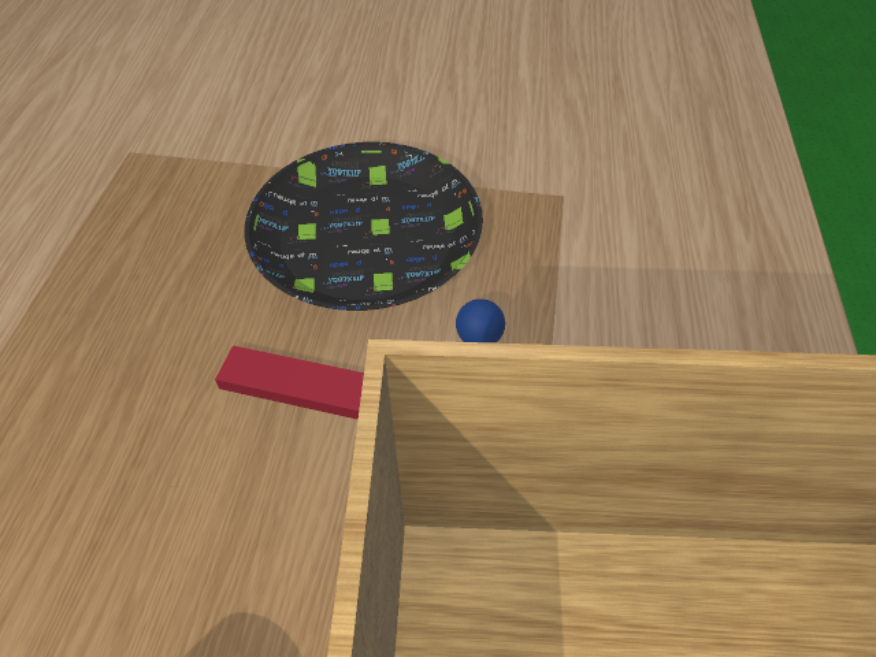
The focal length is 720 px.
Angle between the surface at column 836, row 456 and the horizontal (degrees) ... 90
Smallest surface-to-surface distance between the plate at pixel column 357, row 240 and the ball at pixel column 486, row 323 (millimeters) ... 22
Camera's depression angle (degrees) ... 53
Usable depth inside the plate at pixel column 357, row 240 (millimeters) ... 17
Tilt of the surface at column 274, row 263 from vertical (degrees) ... 52
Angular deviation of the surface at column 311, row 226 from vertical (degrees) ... 90
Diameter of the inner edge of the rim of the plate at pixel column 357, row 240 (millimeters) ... 163
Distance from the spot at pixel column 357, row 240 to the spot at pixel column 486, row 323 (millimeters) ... 133
